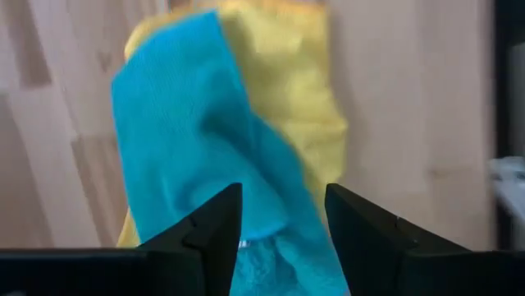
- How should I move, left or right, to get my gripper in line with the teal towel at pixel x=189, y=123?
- Left
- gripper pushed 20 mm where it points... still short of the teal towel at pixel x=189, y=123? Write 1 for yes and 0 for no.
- 1
